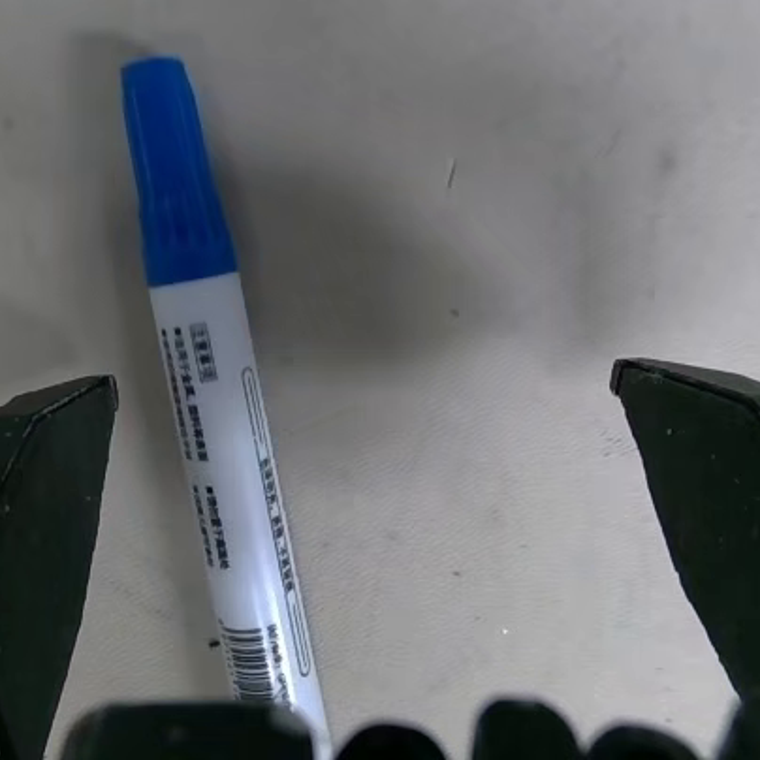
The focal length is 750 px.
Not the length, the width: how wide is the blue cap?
1.0cm

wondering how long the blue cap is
3.2cm

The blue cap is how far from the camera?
10.5cm

